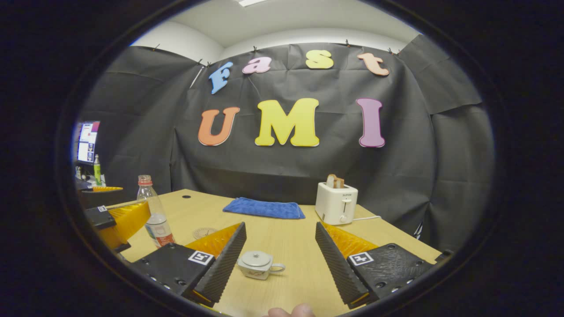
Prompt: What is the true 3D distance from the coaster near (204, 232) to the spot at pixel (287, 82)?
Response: 0.978 meters.

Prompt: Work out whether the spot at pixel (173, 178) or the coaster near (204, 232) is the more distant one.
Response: The spot at pixel (173, 178).

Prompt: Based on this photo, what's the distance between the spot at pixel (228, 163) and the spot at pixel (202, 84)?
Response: 0.942 meters.

